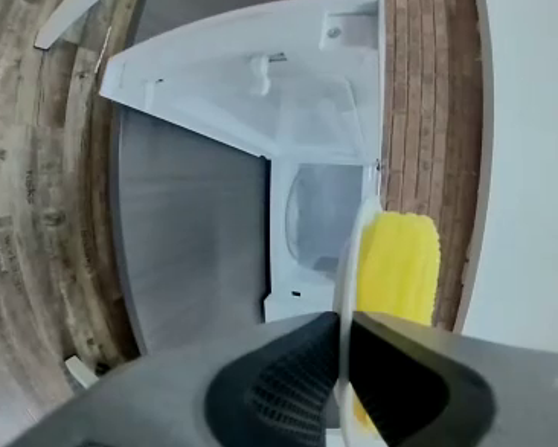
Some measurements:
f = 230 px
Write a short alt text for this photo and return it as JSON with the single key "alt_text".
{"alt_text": "A robot gripper holds a white dish with a bumpy yellow item in front of an open white compartment."}
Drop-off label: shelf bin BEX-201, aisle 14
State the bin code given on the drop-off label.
The bin code on the label is BEX-201.
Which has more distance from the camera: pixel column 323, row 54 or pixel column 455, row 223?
Pixel column 455, row 223 is further.
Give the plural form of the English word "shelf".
The plural of "shelf" is "shelves".
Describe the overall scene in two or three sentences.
A gripper with dark fingers holds a thin white dish seen edge-on, with a bumpy yellow item that looks like corn beside it. Behind it is a white appliance-like box with an open interior and a grey panel. Wood-patterned flooring shows on the left, and a brown brick-like surface and a white area are on the right.
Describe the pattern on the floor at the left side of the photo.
Brown and grey wood-grain planks
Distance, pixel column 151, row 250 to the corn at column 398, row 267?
About 283 millimetres.
